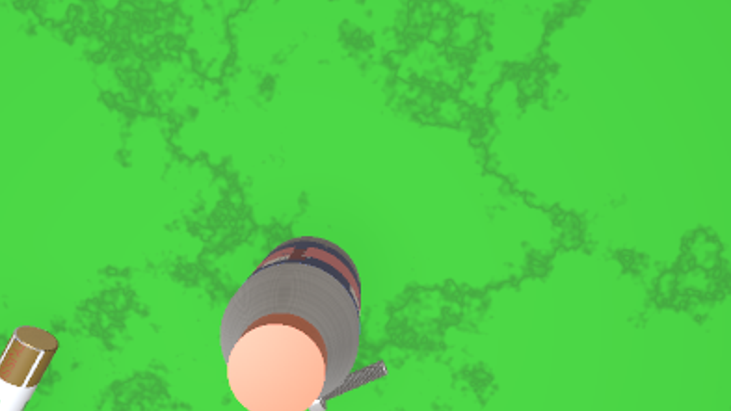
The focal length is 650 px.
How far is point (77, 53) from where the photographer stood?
0.298 metres

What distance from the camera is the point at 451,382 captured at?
12.36 inches

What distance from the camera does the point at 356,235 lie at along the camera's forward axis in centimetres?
30.7

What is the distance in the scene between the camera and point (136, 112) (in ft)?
0.987

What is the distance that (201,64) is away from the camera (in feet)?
0.979

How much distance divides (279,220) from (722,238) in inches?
8.15

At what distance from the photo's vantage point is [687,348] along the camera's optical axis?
31.2 cm

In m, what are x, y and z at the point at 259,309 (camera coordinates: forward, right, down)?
(0.215, -0.035, 0.035)

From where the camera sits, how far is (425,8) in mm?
296

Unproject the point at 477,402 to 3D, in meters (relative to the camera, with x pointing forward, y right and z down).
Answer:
(0.315, 0.054, 0.096)

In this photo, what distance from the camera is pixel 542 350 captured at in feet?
1.025
